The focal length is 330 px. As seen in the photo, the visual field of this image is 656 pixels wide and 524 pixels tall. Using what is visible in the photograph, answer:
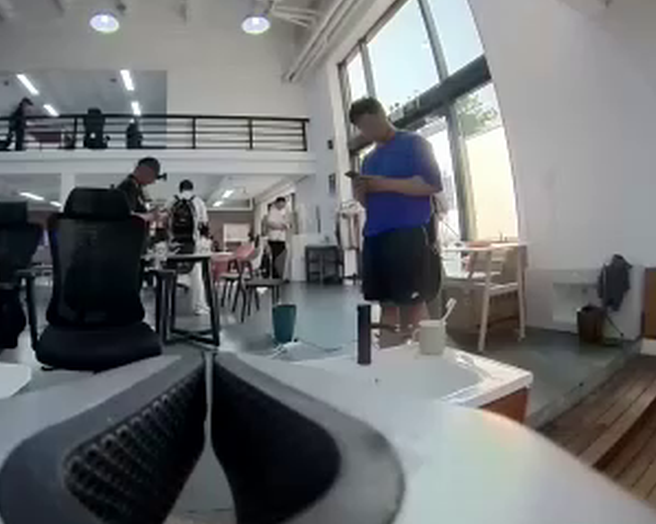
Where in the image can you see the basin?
(431, 373)

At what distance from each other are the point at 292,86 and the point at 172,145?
1.811 metres

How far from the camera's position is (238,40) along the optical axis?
348.5 cm

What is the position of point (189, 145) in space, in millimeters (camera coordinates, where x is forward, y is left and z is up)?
(3494, 1588, 1363)

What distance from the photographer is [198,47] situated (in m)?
3.234

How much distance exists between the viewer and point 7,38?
6.450 feet

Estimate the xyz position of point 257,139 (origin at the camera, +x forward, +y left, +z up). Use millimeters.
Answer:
(3912, 828, 1535)

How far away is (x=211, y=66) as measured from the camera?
3.372 meters

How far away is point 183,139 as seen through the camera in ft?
11.288

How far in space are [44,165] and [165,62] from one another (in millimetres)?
2021

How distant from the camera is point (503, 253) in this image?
2.828 metres

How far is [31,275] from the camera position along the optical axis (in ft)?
3.578

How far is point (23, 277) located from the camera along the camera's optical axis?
105.9 cm
